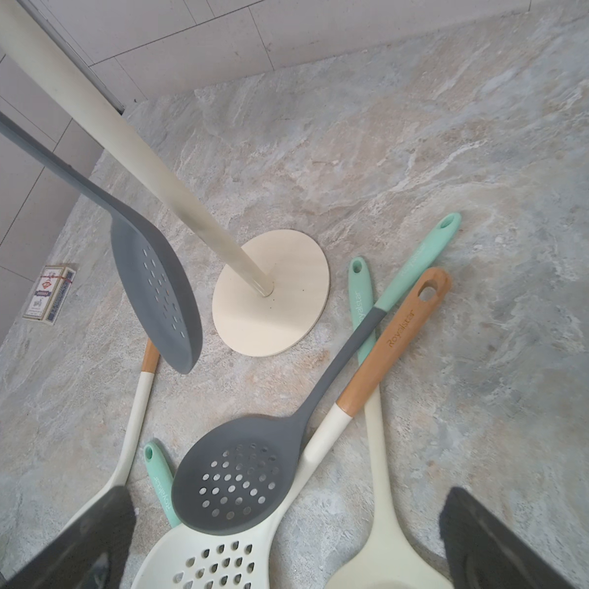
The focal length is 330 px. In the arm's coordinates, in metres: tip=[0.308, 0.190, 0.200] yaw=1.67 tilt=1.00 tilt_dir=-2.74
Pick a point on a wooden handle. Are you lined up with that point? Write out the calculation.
Wooden handle: pixel (415, 309)
Where the gripper would land if lowered vertically: (392, 495)
Offset right in the image ≈ 0.039 m
Offset up in the image ≈ 0.118 m
Image right, in the arm's axes = (cos(yaw), sin(yaw)) = (cos(1.67), sin(1.67)) = (-0.099, 0.995)
Image up, in the arm's axes = (-sin(yaw), cos(yaw)) = (-0.995, -0.099)
Move = offset right × image right + offset up × image up = 0.039 × (-0.099, 0.995) + 0.118 × (-0.995, -0.099) = (-0.121, 0.027) m
New position = tip + move = (0.308, 0.190) + (-0.121, 0.027) = (0.187, 0.217) m
Length of the move = √((-0.121)² + 0.027²) = 0.124 m
Lined up (within 0.02 m)? 0.124 ≥ 0.02, so no
